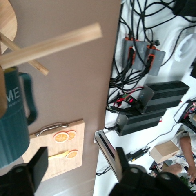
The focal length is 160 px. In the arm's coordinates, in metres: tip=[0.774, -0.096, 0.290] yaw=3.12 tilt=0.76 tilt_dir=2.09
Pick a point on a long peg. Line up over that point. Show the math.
Long peg: at (49, 45)
Where the gripper would land: (29, 52)
Gap right in the image: about -0.004 m
Gap up in the image: about 0.111 m
Image right, in the arm's axes = (cos(yaw), sin(yaw)) = (cos(3.12), sin(3.12)) = (-1.000, 0.022)
Image up, in the arm's axes = (-sin(yaw), cos(yaw)) = (-0.022, -1.000)
Move = gap right * image right + gap up * image up = -0.004 * (-1.000, 0.022) + 0.111 * (-0.022, -1.000) = (0.002, -0.111) m
Target = tip + move = (0.774, -0.096) + (0.002, -0.111) = (0.776, -0.207) m
Length of the move = sqrt(0.002^2 + (-0.111)^2) = 0.111 m
Lined up to begin with (within 0.02 m)? 0.111 >= 0.02, so no
